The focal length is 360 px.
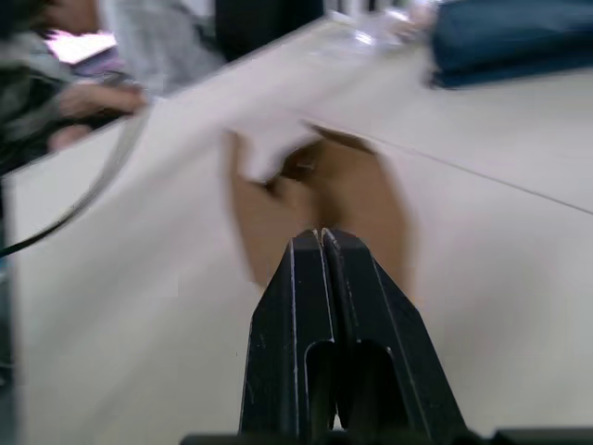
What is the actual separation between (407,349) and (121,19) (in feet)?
3.455

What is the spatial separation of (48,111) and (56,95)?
0.141 feet

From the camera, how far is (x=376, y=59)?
0.492 meters

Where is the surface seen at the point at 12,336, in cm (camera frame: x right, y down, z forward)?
(-22.7, 9.1, 28.2)

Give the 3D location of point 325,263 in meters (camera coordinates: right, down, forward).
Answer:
(0.005, 0.009, 0.074)

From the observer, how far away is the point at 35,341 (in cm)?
27.8

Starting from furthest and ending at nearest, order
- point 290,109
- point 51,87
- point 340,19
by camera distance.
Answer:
point 51,87 → point 340,19 → point 290,109

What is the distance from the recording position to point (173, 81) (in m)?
0.945

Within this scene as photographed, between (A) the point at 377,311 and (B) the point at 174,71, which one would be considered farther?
(B) the point at 174,71

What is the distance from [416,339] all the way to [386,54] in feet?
1.683

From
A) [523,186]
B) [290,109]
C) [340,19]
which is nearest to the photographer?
[523,186]

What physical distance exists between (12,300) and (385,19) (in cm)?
57.4

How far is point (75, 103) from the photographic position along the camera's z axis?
731 millimetres

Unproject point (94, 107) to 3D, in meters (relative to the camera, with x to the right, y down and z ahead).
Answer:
(-0.421, -0.233, 0.733)

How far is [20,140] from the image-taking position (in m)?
0.839

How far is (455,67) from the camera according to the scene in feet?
1.283

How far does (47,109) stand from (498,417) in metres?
1.054

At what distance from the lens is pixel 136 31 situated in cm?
87.9

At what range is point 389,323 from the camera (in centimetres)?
6.2

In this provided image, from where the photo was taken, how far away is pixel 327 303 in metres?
0.065

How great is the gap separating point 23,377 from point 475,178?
36.0cm

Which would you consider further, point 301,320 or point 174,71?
point 174,71
